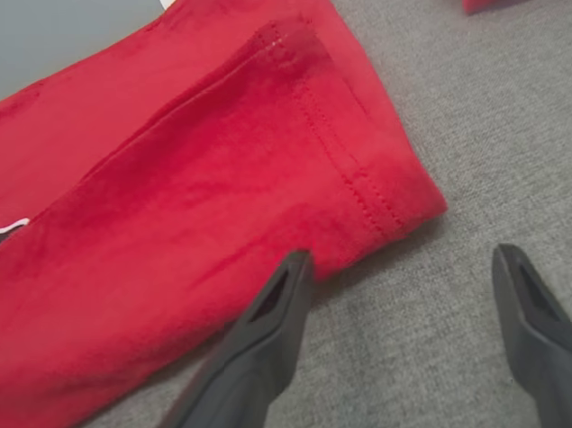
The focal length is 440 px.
The actual distance between point [284, 123] and point [413, 316] is close to three inches.
In terms of distance to the camera, between point [419, 329] and point [491, 78] the larger belongs to point [491, 78].
The camera sees point [476, 178] at a depth of five inches.
The vector from point [58, 107] to point [476, 178] has a length of nine inches.
The real-world distance between point [419, 329] and point [137, 204] is approximately four inches.
Looking through the camera, point [58, 107] is about eleven inches away.
